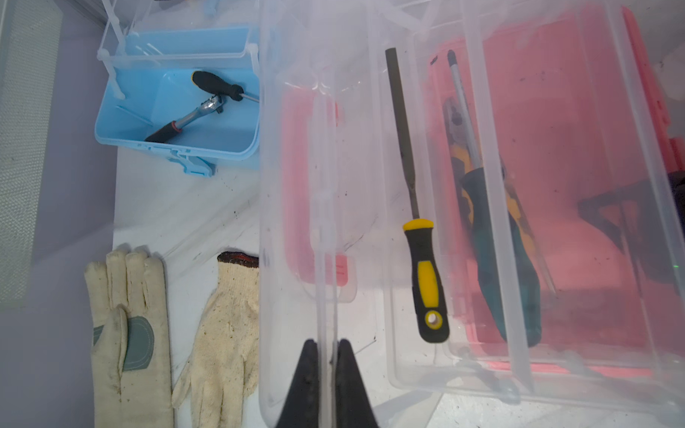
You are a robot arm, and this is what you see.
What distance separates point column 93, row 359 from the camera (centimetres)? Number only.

36.0

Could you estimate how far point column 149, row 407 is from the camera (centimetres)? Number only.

32.9

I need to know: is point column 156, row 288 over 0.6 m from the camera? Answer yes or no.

no

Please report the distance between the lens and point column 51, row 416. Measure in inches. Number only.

12.8

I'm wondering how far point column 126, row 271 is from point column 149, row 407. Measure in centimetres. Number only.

17.9

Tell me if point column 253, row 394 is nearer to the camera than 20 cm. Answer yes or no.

no

